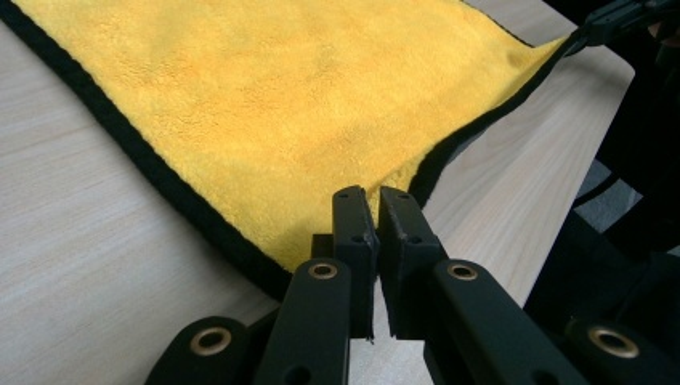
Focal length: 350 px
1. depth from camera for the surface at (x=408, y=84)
~24.9 cm
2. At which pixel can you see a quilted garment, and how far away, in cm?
Not in this picture
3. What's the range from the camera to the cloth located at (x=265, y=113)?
~18.8 cm
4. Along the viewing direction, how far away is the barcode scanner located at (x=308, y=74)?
No barcode scanner visible
